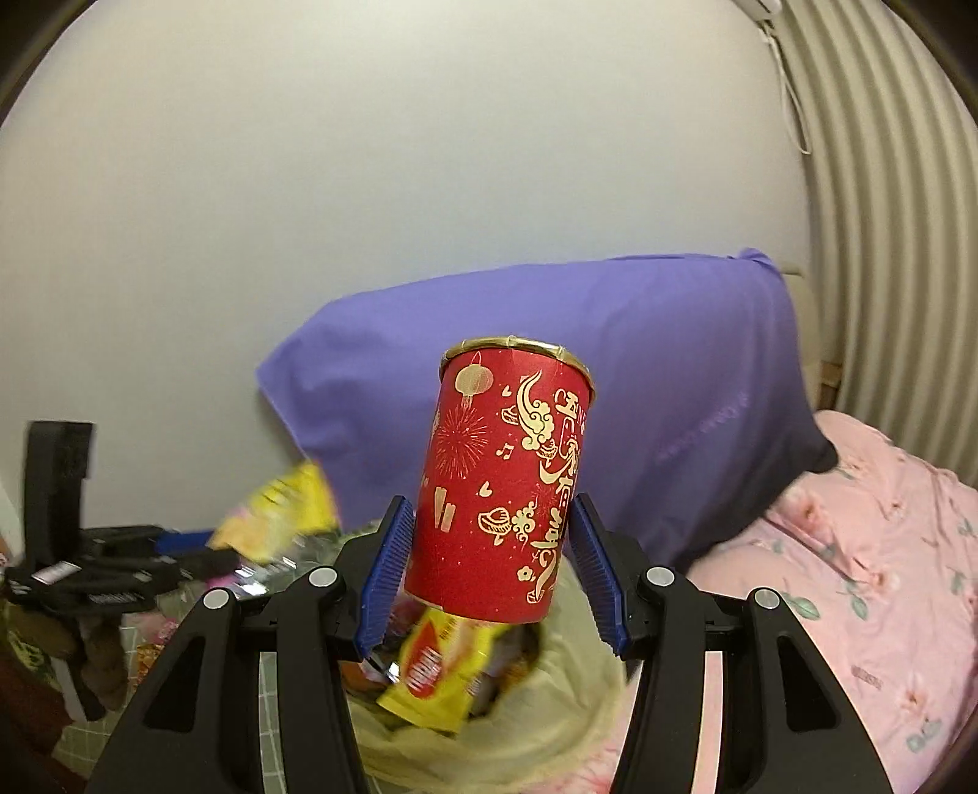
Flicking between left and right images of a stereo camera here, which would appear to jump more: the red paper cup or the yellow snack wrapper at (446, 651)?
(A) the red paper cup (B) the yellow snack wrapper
(A)
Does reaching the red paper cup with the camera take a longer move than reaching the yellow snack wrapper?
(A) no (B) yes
(A)
